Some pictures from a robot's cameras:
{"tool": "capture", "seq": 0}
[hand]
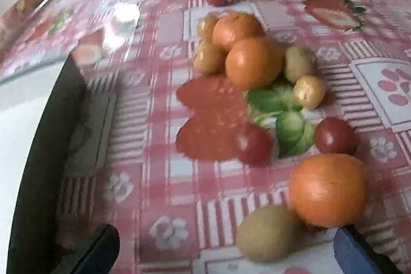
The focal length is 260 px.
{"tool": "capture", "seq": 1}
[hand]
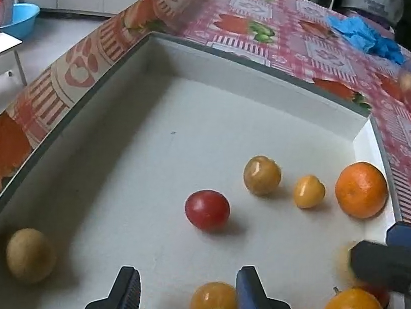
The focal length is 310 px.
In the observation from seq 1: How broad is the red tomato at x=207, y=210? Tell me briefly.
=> The red tomato at x=207, y=210: about 0.024 m.
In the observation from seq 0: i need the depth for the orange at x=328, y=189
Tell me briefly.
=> About 0.095 m from the camera.
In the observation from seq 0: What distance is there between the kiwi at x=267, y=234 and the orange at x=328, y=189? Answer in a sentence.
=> That's roughly 0.030 m.
